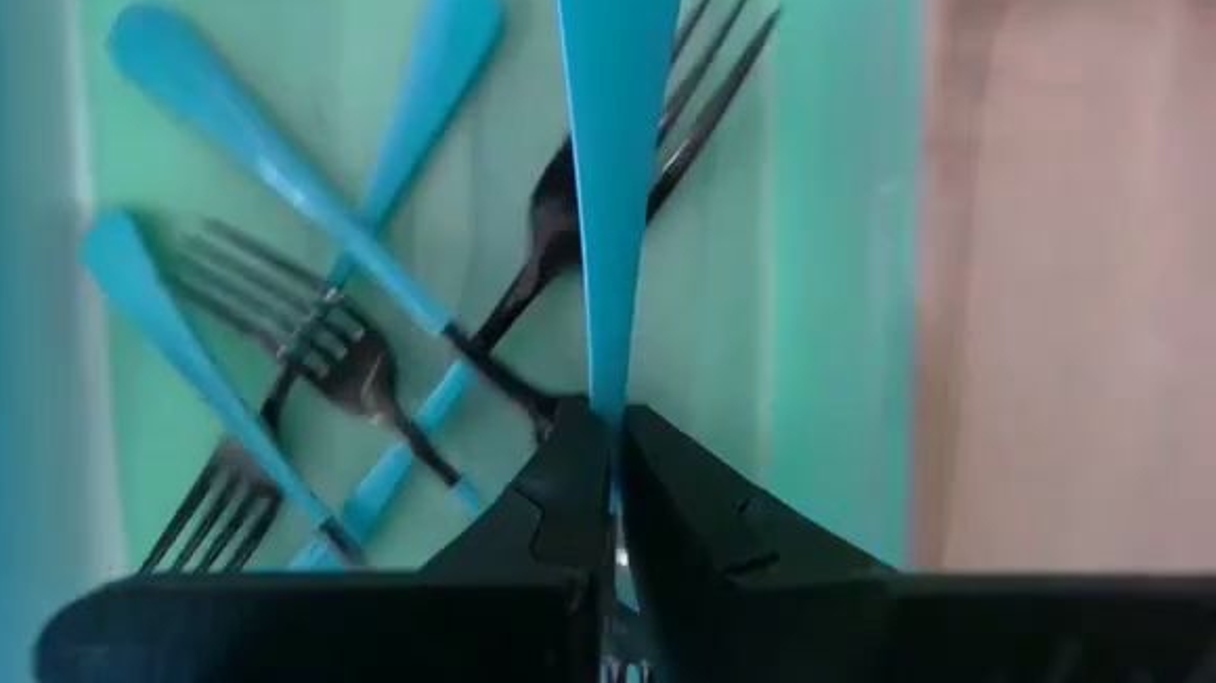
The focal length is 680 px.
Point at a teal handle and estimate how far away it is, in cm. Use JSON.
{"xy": [160, 51], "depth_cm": 14.9}
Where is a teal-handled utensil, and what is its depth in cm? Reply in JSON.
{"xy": [118, 260], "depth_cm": 15.7}
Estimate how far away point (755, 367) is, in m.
0.141
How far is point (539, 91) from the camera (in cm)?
14.3
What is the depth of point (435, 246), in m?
0.150
